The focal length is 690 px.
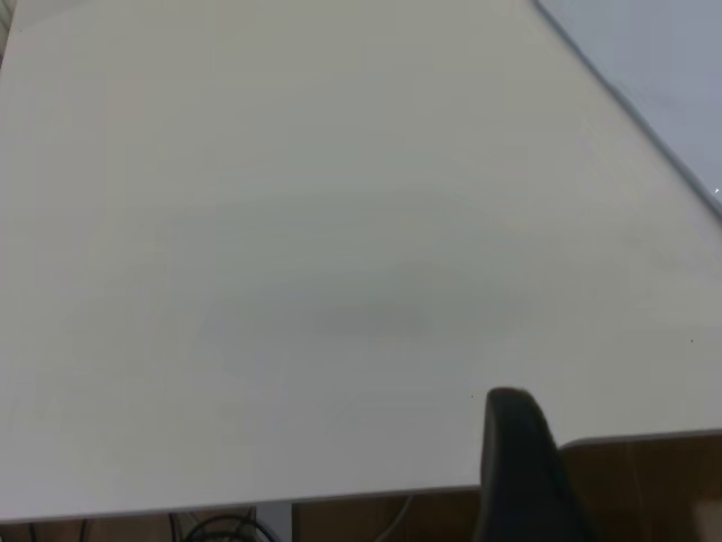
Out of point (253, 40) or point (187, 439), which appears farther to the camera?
point (253, 40)

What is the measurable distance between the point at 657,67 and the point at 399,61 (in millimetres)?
217

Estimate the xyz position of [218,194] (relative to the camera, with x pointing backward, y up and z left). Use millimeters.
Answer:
(-559, 68, 121)

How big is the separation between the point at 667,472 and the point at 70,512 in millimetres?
891

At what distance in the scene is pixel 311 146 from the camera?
1.885ft

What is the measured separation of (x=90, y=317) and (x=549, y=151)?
0.38m

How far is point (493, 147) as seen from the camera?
56.6 cm

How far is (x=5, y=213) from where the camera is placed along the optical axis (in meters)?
0.56

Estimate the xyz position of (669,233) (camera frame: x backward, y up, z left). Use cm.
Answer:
(-52.6, 3.5, -22.7)

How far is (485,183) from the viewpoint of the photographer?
1.812ft

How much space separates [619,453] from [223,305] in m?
0.76

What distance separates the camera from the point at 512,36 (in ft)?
2.01

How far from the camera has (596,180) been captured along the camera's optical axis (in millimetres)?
548

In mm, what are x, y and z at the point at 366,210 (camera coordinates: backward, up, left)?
(-547, 55, 2)

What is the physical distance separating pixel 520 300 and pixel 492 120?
163mm

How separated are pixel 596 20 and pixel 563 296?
269mm

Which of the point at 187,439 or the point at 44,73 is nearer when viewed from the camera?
the point at 187,439

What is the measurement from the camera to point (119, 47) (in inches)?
24.71

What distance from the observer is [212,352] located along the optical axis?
19.79 inches

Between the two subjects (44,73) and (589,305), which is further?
(44,73)

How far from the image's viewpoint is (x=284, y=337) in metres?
0.51
